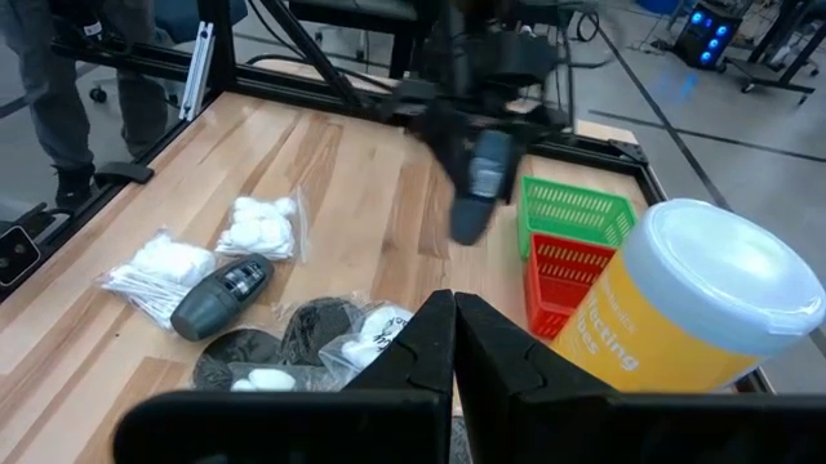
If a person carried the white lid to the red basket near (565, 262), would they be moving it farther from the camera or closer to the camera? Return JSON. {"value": "farther"}
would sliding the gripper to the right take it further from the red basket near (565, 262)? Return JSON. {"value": false}
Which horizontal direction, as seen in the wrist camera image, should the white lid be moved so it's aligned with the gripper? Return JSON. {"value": "left"}
